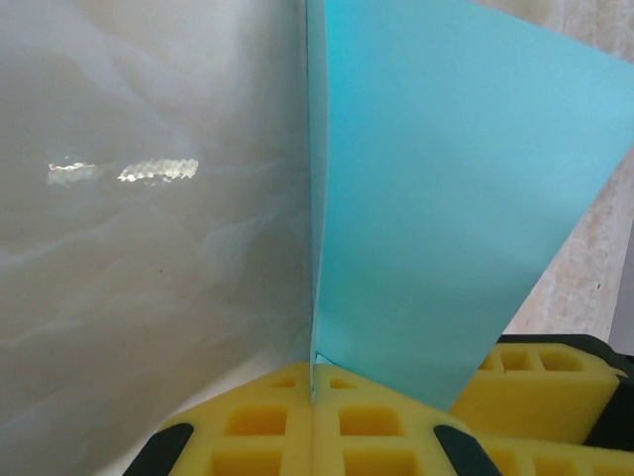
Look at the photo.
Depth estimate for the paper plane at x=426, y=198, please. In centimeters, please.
9.5 centimeters
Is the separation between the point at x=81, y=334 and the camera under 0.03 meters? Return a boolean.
False
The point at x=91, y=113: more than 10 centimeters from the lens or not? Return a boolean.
False
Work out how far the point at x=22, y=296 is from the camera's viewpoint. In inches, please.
2.6 inches
